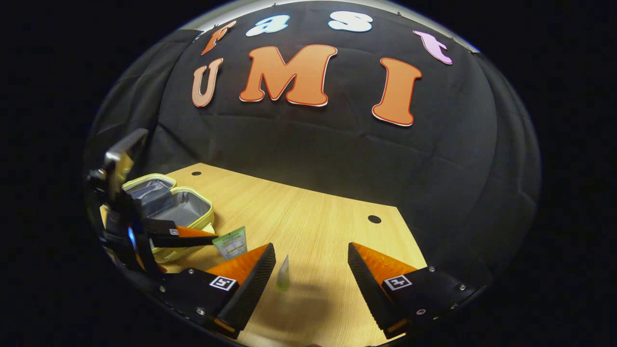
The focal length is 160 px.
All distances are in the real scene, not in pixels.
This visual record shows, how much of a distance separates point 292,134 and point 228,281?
0.551 meters

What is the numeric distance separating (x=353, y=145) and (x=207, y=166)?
74.6 cm

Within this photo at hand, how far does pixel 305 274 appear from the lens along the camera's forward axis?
0.903 ft

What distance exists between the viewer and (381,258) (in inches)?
4.09

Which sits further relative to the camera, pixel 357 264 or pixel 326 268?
pixel 326 268

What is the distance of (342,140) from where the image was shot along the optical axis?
52.3 centimetres

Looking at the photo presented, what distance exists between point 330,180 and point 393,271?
1.767 ft

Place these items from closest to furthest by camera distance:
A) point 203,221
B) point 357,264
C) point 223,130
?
point 357,264 → point 203,221 → point 223,130

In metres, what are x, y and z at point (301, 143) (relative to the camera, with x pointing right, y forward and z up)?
(-0.030, 0.562, 0.147)

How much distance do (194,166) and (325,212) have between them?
77.1cm

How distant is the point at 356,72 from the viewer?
1.266 ft

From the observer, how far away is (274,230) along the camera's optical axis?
0.401 meters

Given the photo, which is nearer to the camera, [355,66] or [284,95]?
[355,66]

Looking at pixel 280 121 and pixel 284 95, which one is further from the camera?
pixel 280 121

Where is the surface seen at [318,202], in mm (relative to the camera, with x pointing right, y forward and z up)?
(31, 579, -106)

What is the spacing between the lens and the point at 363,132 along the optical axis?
0.490 meters

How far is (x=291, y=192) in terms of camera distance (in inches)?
24.53

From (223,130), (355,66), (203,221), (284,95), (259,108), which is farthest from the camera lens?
(223,130)

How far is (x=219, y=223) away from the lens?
374mm

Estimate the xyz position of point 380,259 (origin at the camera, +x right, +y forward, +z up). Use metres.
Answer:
(0.059, 0.103, -0.077)

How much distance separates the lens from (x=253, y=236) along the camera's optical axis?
1.188ft

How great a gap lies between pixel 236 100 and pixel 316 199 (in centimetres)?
58.2

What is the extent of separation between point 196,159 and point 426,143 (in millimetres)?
1145
